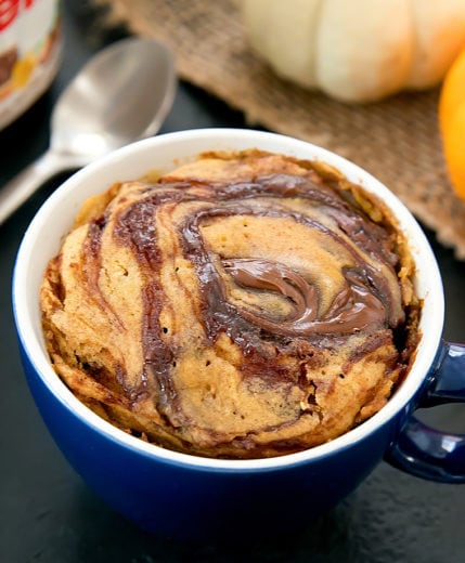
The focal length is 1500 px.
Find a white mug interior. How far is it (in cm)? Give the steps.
Pixel: (166, 161)
Edges: (23, 239), (442, 314)
Size in the image = sqrt((442 - 23)**2 + (314 - 239)**2) = 426 px
Physical size ~ 9.9 cm
Depth = focal length * physical size / size in the image = 1500 * 9.9 / 426 = 34.9 cm
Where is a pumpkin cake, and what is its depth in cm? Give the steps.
Pixel: (233, 306)
Edges: (44, 310), (415, 303)
Size in the image = sqrt((415 - 44)**2 + (310 - 303)**2) = 371 px
Physical size ~ 8.2 cm
Depth = focal length * physical size / size in the image = 1500 * 8.2 / 371 = 33.2 cm
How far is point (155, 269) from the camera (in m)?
0.337
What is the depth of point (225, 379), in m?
0.324
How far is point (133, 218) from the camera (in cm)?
34.7
